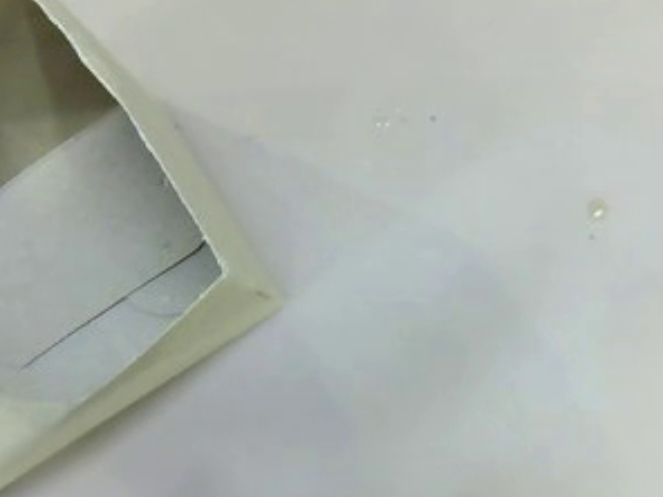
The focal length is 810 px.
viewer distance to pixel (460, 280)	24.0 cm
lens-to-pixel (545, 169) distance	24.4 cm
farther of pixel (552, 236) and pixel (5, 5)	pixel (552, 236)
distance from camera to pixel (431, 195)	24.6 cm
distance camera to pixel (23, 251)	25.4 cm
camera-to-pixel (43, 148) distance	25.1 cm
